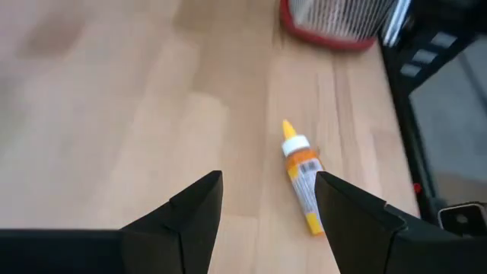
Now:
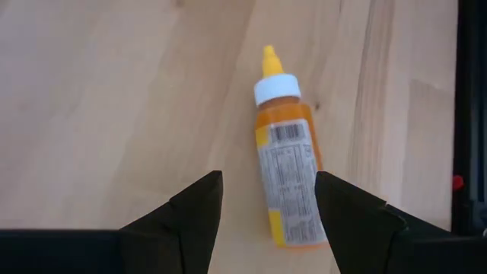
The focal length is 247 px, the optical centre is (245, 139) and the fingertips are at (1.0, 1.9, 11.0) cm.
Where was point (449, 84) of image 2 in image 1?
[394, 127]
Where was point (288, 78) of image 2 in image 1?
[301, 136]
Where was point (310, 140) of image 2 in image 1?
[321, 169]
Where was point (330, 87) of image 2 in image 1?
[323, 139]
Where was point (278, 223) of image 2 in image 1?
[314, 219]
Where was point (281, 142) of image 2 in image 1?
[306, 173]
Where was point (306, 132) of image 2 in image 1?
[318, 164]
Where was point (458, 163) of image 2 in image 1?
[414, 176]
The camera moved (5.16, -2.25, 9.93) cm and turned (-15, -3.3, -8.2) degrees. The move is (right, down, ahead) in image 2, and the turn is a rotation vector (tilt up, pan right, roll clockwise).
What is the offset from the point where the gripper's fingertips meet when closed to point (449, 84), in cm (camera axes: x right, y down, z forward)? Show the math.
Match in image 1: (394, 127)
Lens distortion: small
Corrected for the turn = (394, 127) rotated by (15, 3.3, 8.2) degrees = (425, 83)
Parallax in x = 425 - 449 = -24 px
Pixels from centre = 425 - 245 = 180 px
Depth = (focal length × move right - pixels from centre × move ahead) / parallax = (247 × 5.16 - 180 × 9.93) / (-24) = (1274.52 - 1787.4) / (-24) = -512.88 / (-24) = 21.4 cm
Right of the camera ≈ 17.8 cm
Down from the camera ≈ -4.8 cm
From the fingertips = (right, down, depth) - fingertips = (17.8, -4.8, 21.4) - (1.0, 1.9, 11.0) = (16.8, -6.7, 10.4) cm
Between the fingers? no
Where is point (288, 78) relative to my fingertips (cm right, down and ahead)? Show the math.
Match in image 1: (301, 136)
Lens distortion: small
Corrected for the turn = (301, 136) rotated by (15, 3.3, 8.2) degrees = (323, 79)
Parallax in x = 323 - 288 = 35 px
Pixels from centre = 323 - 245 = 78 px
Depth = (focal length × move right - pixels from centre × move ahead) / parallax = (247 × 5.16 - 78 × 9.93) / 35 = (1274.52 - 774.54) / 35 = 499.98 / 35 = 14.3 cm
Right of the camera = (x - centre x) × depth / focal length = (288 - 245) × 14.3 / 247 = 2.5 cm
Down from the camera = (y - centre y) × depth / focal length = (78 - 139) × 14.3 / 247 = -3.5 cm
From the fingertips = (right, down, depth) - fingertips = (2.5, -3.5, 14.3) - (1.0, 1.9, 11.0) = (1.5, -5.4, 3.3) cm
Between the fingers? no
